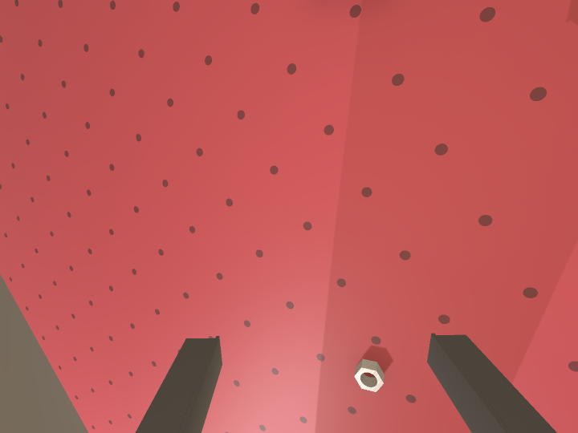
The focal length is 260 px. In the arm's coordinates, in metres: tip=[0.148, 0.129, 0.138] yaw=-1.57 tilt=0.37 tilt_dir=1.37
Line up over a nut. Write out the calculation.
Nut: pixel (368, 380)
Going straight down, the gripper lands at: (357, 257)
Error right in the picture ≈ 0.010 m
Error up in the picture ≈ -0.086 m
Picture right, in the arm's axes = (cos(yaw), sin(yaw)) = (cos(-1.57), sin(-1.57)) = (0.001, -1.000)
Picture up, in the arm's axes = (-sin(yaw), cos(yaw)) = (1.000, 0.001)
Move = error right × picture right + error up × picture up = 0.010 × (0.001, -1.000) + (-0.086) × (1.000, 0.001) = (-0.086, -0.010) m
Target = tip + move = (0.148, 0.129) + (-0.086, -0.010) = (0.062, 0.119) m
Distance to move = √((-0.086)² + (-0.010)²) = 0.087 m
Lined up before moving (within 0.02 m)? 0.087 ≥ 0.02, so no
